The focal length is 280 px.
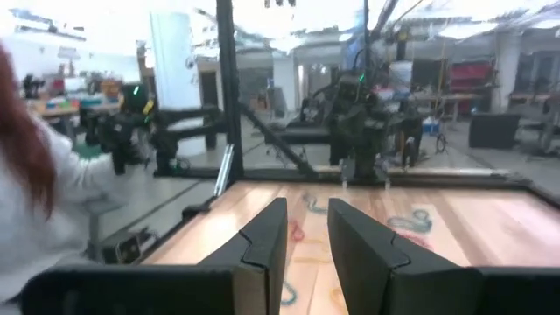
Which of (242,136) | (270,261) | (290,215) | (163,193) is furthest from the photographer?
(242,136)

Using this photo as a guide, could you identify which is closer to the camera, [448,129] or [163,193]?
[163,193]

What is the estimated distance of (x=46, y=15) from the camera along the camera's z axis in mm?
3616

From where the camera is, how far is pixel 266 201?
2.211ft

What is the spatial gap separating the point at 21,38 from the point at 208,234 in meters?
4.583

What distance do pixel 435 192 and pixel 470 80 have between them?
3952 mm

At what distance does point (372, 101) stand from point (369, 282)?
0.603m

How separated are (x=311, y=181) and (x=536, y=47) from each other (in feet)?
14.060

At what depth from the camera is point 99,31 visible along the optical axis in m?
3.935

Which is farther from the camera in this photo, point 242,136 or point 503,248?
point 242,136

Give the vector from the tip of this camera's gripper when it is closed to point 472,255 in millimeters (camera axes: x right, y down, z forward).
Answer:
(280, 128, 319)

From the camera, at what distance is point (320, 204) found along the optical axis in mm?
643

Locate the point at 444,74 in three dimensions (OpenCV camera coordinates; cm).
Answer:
(223.8, -116.2, 387.6)

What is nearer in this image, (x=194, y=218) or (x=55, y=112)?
(x=194, y=218)

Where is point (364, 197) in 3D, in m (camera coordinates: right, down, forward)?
(0.197, 0.090, 0.673)

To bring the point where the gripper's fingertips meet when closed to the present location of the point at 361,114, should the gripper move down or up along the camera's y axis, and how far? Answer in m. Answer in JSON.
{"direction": "up", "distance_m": 0.113}

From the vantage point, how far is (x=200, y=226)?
566 millimetres

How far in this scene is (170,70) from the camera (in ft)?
11.440

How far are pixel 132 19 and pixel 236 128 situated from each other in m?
4.310

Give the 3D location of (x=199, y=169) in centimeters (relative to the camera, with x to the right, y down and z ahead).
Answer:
(-25.5, 3.1, 89.6)

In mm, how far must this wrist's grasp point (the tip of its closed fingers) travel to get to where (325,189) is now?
639

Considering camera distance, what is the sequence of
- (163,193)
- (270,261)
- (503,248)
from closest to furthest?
(270,261) → (503,248) → (163,193)

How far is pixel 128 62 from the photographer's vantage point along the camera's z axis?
415.3cm

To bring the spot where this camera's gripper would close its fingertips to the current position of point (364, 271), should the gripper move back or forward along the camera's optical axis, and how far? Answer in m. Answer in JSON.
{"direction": "back", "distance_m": 0.037}

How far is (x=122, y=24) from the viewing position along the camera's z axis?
4.037m

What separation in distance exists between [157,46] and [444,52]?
12.247ft

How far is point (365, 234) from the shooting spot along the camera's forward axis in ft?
0.246
